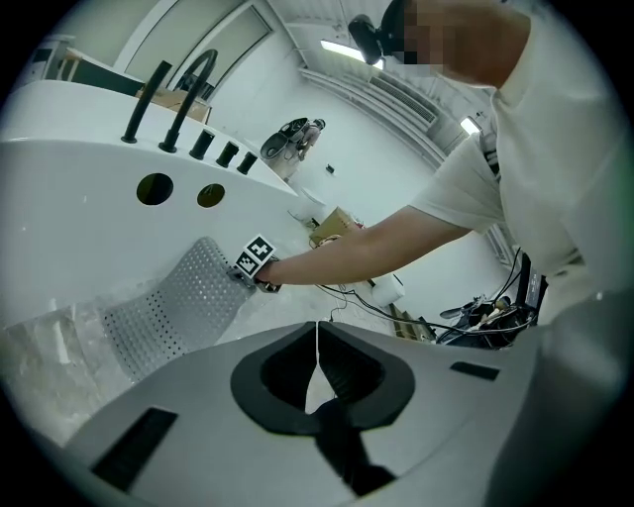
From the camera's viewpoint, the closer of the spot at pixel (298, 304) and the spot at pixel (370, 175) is the spot at pixel (298, 304).
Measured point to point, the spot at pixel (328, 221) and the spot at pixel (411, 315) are 2.6 m apart.
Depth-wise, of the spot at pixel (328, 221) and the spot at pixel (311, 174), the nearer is the spot at pixel (328, 221).
